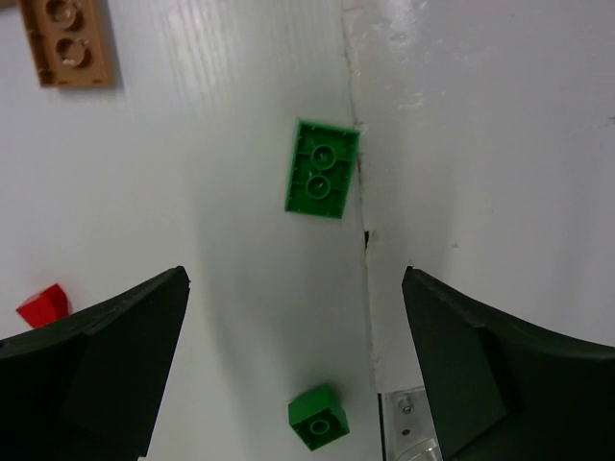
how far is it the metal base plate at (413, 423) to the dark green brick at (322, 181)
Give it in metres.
0.190
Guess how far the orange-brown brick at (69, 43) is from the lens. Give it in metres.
0.176
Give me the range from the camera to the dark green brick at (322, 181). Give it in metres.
0.201
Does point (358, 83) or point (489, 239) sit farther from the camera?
point (489, 239)
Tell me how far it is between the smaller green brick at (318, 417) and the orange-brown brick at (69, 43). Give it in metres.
0.259
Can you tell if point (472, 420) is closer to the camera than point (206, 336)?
Yes
